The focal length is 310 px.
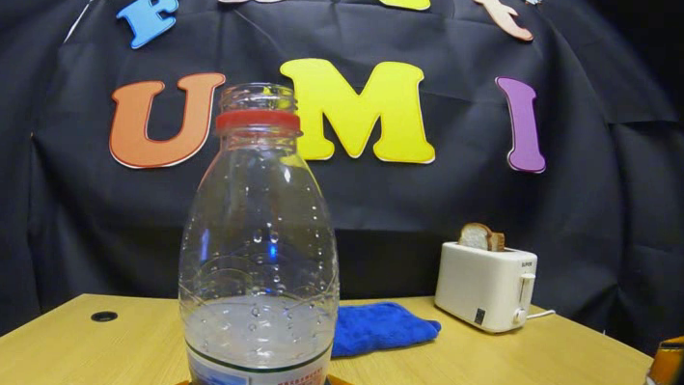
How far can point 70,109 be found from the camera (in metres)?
0.572

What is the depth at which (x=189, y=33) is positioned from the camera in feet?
2.264

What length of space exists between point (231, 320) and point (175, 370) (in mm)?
313

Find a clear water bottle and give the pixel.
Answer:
(258,290)

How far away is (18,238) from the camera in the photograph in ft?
1.439

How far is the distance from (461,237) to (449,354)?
0.293 m

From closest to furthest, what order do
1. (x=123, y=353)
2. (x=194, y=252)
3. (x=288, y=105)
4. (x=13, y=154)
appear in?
1. (x=194, y=252)
2. (x=288, y=105)
3. (x=123, y=353)
4. (x=13, y=154)

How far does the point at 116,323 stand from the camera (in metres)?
0.366

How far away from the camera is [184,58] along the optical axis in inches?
26.24

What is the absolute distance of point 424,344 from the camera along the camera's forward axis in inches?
16.04

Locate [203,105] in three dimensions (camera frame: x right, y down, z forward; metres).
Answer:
(-0.299, -0.243, 0.640)

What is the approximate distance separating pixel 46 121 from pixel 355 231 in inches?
34.58

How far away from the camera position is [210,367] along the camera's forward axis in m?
0.081

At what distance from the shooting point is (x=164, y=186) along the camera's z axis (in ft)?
1.927

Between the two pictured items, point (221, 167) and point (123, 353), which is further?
point (123, 353)

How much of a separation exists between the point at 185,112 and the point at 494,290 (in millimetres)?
741

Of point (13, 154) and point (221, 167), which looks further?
point (13, 154)

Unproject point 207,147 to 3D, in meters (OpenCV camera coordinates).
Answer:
(-0.281, -0.122, 0.623)
